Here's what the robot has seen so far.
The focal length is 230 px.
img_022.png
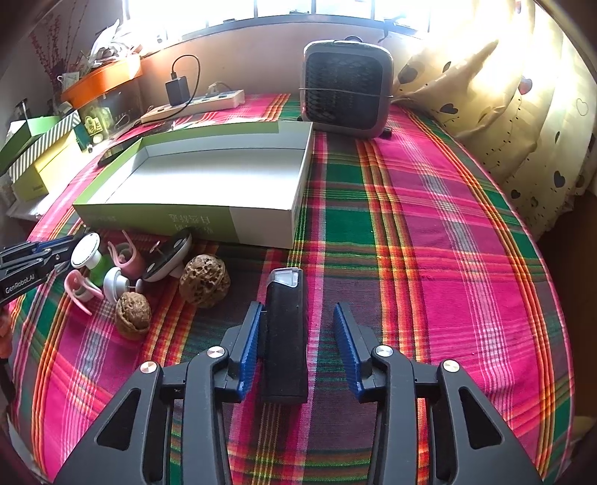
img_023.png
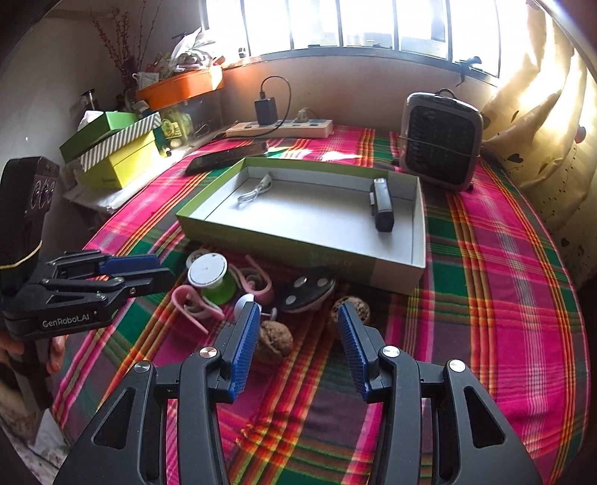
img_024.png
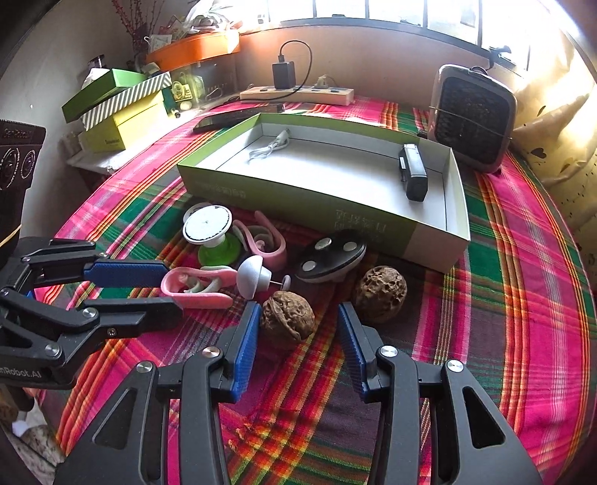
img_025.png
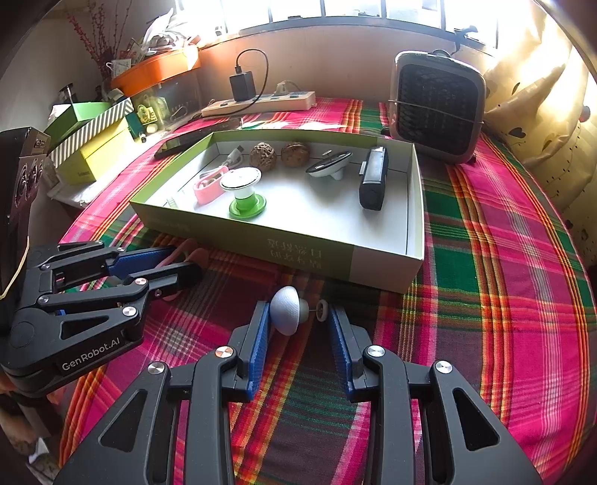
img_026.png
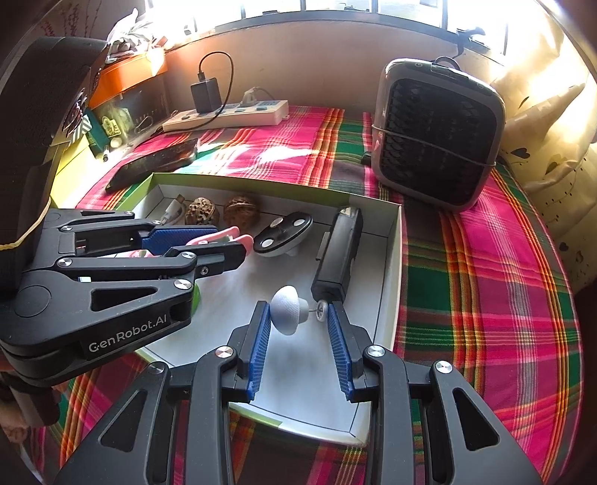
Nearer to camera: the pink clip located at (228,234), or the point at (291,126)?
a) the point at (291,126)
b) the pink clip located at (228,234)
b)
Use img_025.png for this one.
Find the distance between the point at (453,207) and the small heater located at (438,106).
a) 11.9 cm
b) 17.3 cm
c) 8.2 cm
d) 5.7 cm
a)
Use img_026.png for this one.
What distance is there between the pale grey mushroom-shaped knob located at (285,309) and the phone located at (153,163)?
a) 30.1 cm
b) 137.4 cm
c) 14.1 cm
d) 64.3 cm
a)
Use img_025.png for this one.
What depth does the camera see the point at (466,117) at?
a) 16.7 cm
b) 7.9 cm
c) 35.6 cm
a)
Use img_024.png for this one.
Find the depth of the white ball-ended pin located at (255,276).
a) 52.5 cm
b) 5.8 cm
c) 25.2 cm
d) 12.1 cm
d)
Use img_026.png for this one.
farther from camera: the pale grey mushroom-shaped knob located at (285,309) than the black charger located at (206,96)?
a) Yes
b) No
b)
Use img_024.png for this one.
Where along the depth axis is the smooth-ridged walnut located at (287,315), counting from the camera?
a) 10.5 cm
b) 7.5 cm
a)
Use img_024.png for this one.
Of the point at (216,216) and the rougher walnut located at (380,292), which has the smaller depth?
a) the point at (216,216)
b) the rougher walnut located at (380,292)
b)
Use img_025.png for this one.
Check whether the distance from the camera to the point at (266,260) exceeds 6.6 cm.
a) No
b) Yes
b)
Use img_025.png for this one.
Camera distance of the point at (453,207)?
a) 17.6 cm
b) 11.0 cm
a)
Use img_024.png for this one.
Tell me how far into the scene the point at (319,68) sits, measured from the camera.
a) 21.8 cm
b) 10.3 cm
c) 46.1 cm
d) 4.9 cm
c)
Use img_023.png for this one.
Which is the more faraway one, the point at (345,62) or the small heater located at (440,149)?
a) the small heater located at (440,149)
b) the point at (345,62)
b)
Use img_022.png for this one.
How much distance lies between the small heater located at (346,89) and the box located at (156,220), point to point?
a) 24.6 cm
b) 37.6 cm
a)
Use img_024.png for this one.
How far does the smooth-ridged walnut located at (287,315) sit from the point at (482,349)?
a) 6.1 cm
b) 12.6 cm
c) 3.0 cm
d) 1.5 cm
b)
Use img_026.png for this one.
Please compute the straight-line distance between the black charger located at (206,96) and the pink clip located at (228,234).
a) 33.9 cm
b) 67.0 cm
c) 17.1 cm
a)
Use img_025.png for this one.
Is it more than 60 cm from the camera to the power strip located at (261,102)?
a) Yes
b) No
b)
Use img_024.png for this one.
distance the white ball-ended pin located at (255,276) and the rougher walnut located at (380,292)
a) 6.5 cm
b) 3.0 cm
a)
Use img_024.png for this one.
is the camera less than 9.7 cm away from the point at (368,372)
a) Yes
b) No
a)
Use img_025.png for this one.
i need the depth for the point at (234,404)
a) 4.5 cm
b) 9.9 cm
b)
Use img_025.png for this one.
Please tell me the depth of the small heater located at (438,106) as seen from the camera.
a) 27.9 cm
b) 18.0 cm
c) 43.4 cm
b)
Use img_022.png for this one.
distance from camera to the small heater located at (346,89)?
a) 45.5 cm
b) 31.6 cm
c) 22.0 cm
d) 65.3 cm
c)
